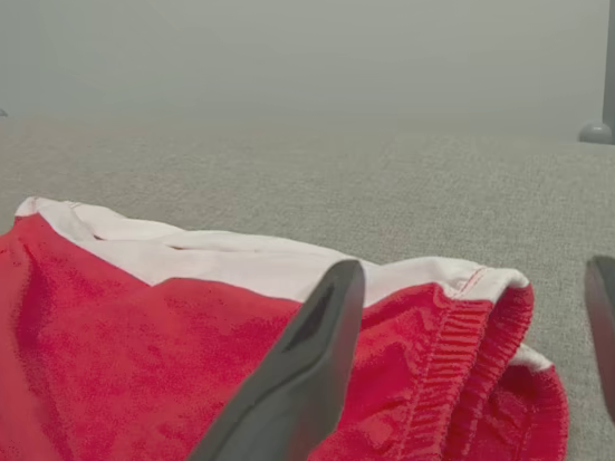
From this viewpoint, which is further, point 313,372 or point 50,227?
point 50,227

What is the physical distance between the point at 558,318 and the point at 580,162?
0.149 m

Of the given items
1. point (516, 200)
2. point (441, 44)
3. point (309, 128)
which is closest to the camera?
point (516, 200)

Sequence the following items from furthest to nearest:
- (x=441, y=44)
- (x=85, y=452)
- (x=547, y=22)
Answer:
(x=441, y=44) > (x=547, y=22) > (x=85, y=452)

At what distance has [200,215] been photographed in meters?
0.344

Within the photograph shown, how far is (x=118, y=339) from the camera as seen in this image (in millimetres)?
251

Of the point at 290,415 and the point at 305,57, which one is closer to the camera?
the point at 290,415

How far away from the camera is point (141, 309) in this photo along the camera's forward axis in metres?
0.257

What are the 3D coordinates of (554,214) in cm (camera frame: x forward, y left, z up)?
(26.7, -12.6, 0.8)

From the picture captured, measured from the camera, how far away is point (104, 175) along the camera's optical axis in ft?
1.385

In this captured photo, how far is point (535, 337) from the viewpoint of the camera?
0.670 ft

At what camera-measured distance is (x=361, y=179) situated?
13.58 inches

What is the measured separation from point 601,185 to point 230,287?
20.5 centimetres

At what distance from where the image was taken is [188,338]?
0.238 m

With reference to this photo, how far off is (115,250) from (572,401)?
22.5 centimetres

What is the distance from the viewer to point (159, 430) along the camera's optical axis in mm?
213

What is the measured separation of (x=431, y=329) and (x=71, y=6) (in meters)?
0.830

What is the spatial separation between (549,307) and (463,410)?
90 mm

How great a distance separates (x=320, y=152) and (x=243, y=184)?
0.059 m

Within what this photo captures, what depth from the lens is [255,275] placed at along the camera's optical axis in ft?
0.847

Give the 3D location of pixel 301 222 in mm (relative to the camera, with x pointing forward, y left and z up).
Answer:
(313, 3, 4)

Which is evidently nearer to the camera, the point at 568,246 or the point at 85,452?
the point at 85,452

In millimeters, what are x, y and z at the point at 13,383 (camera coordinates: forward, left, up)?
(249, 109, -59)
